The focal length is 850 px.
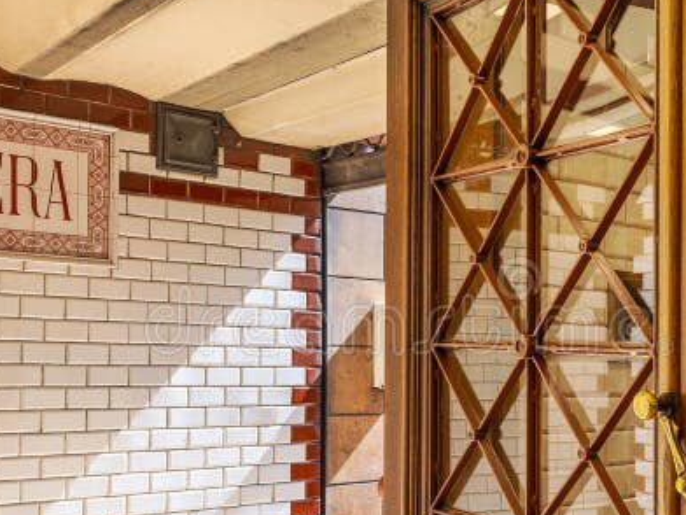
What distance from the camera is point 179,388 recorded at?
142 inches

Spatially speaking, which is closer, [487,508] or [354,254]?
[487,508]

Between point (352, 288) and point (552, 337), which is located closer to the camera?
point (552, 337)

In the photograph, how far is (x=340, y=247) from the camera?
13.6ft

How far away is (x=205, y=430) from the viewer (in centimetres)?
366

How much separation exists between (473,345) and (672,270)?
1.80 ft

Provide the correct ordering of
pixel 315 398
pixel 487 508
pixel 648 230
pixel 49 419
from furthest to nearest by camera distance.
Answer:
pixel 315 398 → pixel 49 419 → pixel 487 508 → pixel 648 230

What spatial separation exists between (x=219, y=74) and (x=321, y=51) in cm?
52

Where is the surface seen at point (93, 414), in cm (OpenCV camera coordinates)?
(-97, 62, 338)

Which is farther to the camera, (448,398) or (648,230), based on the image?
(448,398)

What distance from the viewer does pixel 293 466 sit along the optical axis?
3900 millimetres

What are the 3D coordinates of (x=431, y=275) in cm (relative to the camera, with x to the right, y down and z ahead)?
(19, 4, 176)

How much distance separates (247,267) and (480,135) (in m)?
2.27

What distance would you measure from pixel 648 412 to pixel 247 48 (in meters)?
2.19

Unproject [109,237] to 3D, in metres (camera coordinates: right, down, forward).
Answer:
(-0.92, -0.07, 3.45)

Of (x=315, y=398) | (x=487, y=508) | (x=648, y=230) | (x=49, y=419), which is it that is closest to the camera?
(x=648, y=230)

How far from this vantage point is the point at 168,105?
3.65 m

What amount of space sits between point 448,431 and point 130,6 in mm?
1655

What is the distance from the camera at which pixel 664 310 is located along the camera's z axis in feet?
3.91

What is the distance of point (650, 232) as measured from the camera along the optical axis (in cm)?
132

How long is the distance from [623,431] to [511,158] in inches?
21.4

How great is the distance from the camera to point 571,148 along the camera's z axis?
1473mm

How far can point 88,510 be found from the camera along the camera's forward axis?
132 inches
